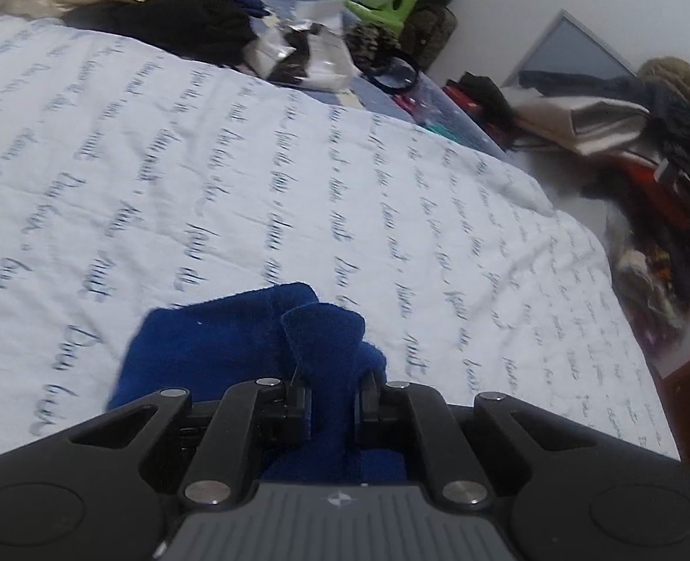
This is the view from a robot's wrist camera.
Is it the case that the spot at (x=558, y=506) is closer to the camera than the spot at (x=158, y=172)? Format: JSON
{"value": true}
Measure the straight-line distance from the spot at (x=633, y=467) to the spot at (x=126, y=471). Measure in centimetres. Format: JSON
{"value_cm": 8.7}
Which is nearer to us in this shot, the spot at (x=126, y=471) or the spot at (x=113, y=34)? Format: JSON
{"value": "spot at (x=126, y=471)"}
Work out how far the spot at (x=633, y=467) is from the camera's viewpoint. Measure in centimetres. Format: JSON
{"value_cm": 5.9}
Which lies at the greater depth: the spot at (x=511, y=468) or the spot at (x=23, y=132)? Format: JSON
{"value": "spot at (x=23, y=132)"}
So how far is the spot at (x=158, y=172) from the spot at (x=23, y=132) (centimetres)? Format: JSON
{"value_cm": 14.9}
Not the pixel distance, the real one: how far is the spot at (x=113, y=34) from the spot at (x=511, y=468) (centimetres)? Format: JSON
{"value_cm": 66.5}
